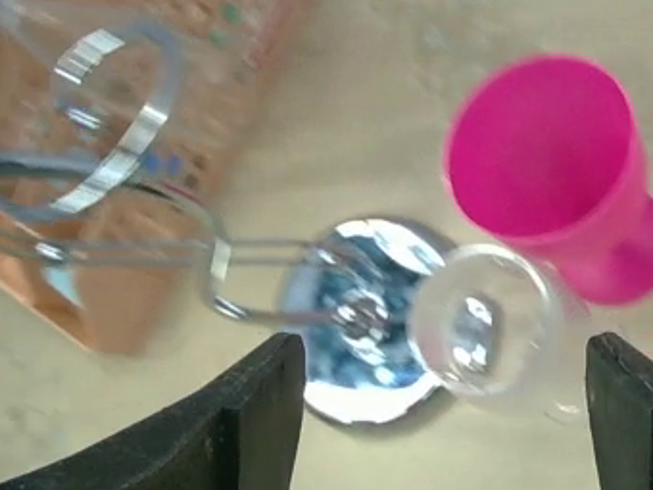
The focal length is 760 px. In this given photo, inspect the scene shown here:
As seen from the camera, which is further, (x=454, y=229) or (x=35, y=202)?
(x=35, y=202)

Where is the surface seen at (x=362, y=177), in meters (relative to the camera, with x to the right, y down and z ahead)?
(0.027, -0.048, 0.548)

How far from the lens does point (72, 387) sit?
64.2 cm

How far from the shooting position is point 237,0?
0.561 m

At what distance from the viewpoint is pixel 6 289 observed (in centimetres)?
64.9

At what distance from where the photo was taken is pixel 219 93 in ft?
1.905

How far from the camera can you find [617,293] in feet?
1.391

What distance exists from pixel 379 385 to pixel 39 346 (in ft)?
1.098

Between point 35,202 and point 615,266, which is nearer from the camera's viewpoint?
point 615,266

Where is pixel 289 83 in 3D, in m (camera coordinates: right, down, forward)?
(-0.027, -0.126, 0.607)

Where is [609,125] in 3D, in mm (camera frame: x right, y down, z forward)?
(131, -55, 335)

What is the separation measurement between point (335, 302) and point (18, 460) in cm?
32.3

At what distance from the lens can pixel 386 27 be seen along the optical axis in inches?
22.52

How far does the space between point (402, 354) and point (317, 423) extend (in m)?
0.085

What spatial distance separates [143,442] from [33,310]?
22.36 inches

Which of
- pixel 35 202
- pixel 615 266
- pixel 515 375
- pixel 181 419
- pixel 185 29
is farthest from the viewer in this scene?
pixel 35 202

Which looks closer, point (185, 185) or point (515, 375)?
point (515, 375)

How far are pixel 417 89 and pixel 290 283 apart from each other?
16.5cm

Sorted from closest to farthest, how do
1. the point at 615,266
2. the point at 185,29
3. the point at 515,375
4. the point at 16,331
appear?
the point at 515,375 → the point at 615,266 → the point at 185,29 → the point at 16,331

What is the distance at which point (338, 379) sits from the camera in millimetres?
491

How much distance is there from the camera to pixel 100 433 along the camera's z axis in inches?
24.14

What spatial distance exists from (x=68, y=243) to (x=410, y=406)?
0.268 meters

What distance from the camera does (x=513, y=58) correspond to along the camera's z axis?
509 millimetres
